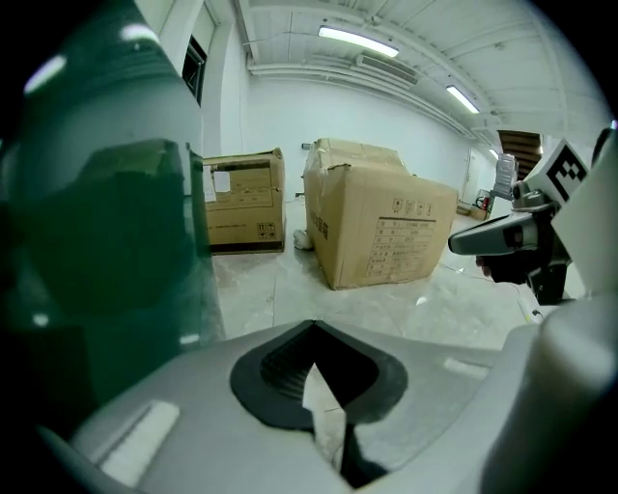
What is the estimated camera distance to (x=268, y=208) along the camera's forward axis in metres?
0.702

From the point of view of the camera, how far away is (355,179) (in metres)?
0.370

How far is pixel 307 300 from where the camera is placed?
0.514 metres

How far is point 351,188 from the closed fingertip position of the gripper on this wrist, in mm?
364

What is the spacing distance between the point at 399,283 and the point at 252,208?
0.785 m

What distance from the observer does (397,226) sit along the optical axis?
44.7 centimetres

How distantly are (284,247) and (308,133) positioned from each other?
2528mm

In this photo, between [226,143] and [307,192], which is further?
[226,143]

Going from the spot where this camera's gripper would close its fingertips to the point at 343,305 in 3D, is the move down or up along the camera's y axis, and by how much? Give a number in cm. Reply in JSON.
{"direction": "down", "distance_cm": 14.9}

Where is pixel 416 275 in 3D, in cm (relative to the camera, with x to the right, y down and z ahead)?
(50.2, 12.5, 59.0)

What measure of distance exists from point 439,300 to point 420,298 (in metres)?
0.099

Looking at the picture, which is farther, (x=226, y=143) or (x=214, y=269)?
(x=226, y=143)

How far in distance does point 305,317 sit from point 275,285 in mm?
199

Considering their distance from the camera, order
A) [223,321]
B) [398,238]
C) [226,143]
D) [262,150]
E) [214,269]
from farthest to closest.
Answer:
1. [262,150]
2. [226,143]
3. [214,269]
4. [398,238]
5. [223,321]

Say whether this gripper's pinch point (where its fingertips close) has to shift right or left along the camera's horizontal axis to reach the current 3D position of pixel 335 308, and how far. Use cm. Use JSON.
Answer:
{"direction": "right", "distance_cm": 8.3}

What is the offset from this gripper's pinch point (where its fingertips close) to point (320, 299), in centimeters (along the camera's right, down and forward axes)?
(3.1, 13.4, 41.1)

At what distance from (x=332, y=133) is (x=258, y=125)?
1.361 meters

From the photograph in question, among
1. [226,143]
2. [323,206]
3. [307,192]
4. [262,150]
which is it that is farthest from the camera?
[262,150]

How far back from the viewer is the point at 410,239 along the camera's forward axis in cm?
48.0

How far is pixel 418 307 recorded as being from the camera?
46.7 centimetres

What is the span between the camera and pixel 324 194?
20.64 inches

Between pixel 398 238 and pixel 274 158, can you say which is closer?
pixel 398 238

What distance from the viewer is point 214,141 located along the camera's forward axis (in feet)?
3.583

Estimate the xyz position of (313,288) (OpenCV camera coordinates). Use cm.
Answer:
(1.5, 16.0, 56.9)

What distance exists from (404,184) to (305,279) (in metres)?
0.512

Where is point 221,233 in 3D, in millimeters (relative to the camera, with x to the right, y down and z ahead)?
(-480, -87, 725)

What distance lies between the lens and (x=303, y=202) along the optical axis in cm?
238.8
